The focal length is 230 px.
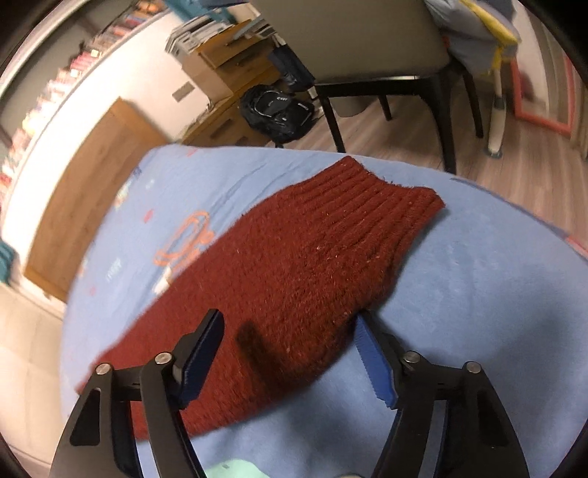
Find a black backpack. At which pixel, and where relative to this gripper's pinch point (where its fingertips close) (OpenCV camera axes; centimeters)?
[279,110], offset (-6.8, -84.9, 99.8)

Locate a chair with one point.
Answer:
[386,70]

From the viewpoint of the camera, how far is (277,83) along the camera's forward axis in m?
1.233

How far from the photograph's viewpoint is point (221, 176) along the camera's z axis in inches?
9.73

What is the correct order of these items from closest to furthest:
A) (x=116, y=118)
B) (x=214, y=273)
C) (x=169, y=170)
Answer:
(x=214, y=273) → (x=169, y=170) → (x=116, y=118)

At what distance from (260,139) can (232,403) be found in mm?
1562

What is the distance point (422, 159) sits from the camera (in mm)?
721

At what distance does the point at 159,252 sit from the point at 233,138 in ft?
4.260

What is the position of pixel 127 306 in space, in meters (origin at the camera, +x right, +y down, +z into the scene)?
(-0.214, 0.072, 0.235)

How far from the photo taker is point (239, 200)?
192 mm

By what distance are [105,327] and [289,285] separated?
350 millimetres

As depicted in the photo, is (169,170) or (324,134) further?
(324,134)

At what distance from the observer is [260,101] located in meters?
1.141

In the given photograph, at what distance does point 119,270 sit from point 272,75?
1.539m

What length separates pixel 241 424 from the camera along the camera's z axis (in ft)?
0.309

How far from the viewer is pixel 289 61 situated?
104.1cm

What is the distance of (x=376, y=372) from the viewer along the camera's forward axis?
7.1 centimetres

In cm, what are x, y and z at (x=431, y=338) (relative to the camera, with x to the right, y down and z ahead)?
(6.0, 3.7, 7.9)

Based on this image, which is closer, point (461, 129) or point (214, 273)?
point (214, 273)
